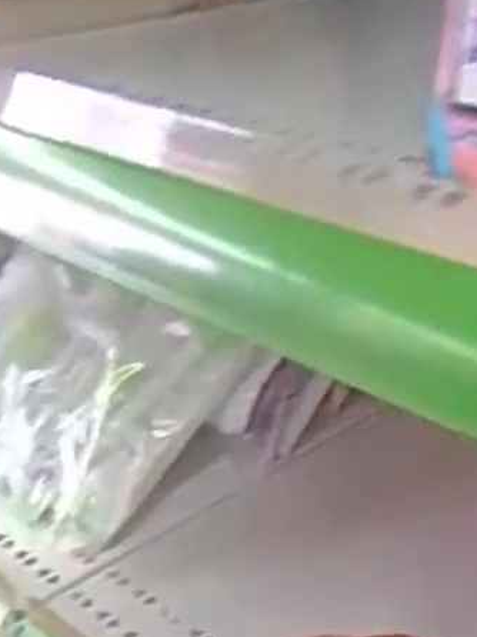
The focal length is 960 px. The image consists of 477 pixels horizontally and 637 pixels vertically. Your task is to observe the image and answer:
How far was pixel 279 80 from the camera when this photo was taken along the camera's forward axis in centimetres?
65.1

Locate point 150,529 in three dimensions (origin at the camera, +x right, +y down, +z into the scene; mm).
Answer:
(-56, 133, 603)

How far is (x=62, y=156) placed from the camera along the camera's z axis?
31.3cm

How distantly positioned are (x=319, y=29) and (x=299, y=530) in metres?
0.302

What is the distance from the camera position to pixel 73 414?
61.6 centimetres

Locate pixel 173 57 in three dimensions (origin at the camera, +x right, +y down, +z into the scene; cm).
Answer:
(-3.3, -13.8, 56.6)

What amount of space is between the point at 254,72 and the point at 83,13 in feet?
0.507

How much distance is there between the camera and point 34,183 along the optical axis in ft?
1.112

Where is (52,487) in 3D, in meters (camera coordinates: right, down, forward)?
(-0.113, 0.104, 0.594)

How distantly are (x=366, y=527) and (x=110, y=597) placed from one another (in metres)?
0.156

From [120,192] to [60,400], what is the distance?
13.98 inches

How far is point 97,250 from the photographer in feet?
1.110

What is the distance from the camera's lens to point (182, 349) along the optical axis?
62.1 centimetres

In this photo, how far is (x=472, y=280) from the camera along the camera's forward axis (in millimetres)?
201

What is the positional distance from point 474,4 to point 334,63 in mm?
447

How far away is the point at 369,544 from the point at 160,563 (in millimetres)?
127

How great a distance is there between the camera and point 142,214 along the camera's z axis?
28.4 centimetres

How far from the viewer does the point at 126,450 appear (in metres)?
0.584
